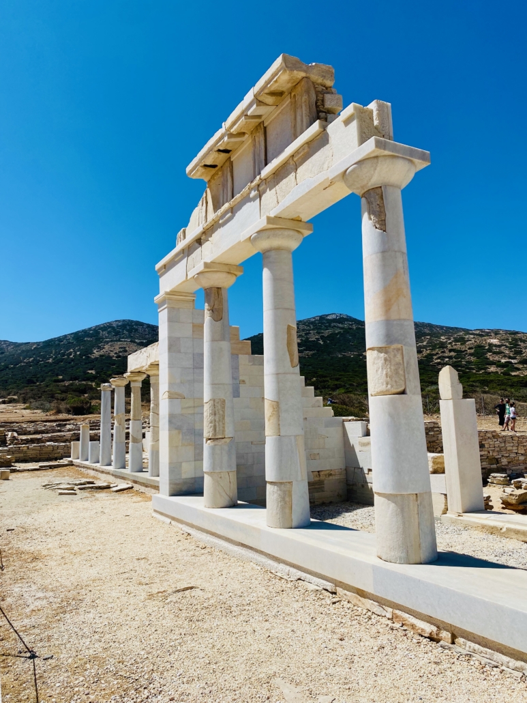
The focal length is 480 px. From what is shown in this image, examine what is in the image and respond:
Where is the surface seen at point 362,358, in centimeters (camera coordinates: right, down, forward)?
(1249, 90, 6075)

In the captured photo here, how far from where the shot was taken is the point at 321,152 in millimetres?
6262

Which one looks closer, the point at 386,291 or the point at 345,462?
the point at 386,291

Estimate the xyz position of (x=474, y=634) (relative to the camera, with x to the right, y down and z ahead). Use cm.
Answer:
(172, 231, 392)

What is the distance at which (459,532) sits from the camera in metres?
8.77

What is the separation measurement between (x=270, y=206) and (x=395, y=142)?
244 cm

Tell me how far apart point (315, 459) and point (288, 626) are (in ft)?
25.4

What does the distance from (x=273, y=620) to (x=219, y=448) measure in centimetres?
400

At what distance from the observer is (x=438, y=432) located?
20094mm

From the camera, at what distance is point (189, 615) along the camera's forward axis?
5.08m

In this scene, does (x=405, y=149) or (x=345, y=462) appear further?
(x=345, y=462)

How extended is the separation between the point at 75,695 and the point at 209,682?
100 centimetres

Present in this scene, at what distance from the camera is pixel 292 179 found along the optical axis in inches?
271

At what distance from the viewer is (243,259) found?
8.89m

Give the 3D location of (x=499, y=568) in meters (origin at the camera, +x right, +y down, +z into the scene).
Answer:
(2.32, 2.13, 4.73)

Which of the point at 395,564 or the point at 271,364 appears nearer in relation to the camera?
the point at 395,564

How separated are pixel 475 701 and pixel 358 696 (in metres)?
0.79

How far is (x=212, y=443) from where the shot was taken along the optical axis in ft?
28.6

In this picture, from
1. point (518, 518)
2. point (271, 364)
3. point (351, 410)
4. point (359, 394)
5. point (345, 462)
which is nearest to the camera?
point (271, 364)

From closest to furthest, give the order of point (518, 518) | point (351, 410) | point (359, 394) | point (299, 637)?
1. point (299, 637)
2. point (518, 518)
3. point (351, 410)
4. point (359, 394)

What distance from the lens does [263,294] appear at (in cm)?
738

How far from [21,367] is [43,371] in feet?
27.6

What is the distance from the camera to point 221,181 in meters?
9.14
